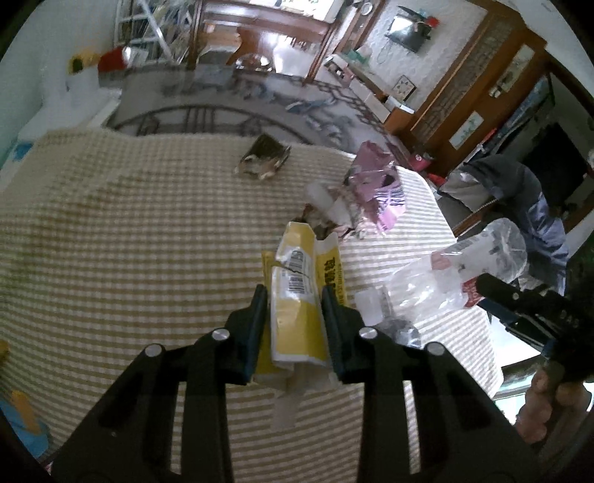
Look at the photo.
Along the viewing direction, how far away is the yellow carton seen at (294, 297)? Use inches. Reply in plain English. The yellow carton seen at (294, 297) appears at a camera distance of 4.4 in.
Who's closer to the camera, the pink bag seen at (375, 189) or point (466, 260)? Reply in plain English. Between the pink bag seen at (375, 189) and point (466, 260), the one more in the foreground is point (466, 260).
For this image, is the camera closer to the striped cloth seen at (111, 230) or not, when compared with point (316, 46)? yep
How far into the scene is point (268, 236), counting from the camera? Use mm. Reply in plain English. From the lens, point (268, 236) is about 244 mm away.
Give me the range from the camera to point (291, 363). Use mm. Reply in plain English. The distance between the lens and point (291, 363) is 86 mm.
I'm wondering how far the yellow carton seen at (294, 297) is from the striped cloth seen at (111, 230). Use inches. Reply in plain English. A string stretched from the striped cloth seen at (111, 230) to the yellow carton seen at (294, 297) would measure 8.1 in.
